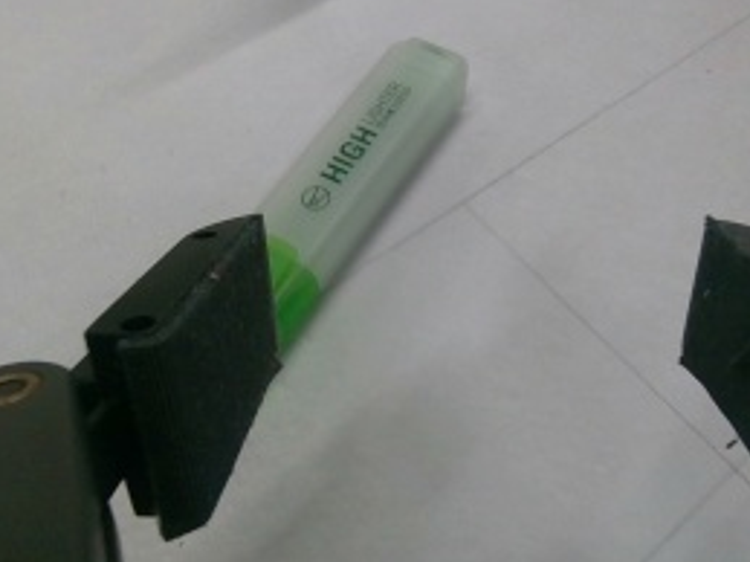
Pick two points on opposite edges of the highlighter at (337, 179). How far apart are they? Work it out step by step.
True size ≈ 2.4 cm
Edges: (303, 155), (383, 212)
Apparent size = √((383 − 303)² + (212 − 155)²) = 98 px
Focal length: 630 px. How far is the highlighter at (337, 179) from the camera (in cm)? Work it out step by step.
Distance = focal length × true size ÷ apparent size = 630 × 2.4 ÷ 98 = 15.4 cm
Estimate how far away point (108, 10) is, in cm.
20.0
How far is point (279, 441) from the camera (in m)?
0.138
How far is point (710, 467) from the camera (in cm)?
13.8
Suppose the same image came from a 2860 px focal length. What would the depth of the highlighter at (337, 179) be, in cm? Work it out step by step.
Distance = focal length × true size ÷ apparent size = 2860 × 2.4 ÷ 98 = 70.0 cm
